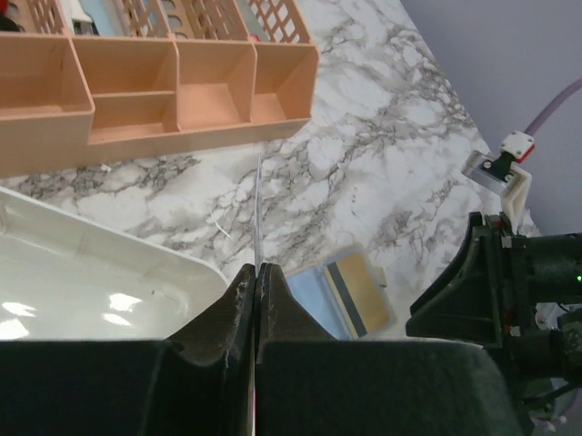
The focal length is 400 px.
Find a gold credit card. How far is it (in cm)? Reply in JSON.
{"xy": [353, 283], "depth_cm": 43.8}
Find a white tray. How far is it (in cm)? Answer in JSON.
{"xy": [66, 281], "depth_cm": 30.6}
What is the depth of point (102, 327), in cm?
30.8
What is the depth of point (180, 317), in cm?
34.3
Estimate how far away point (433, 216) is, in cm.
57.2
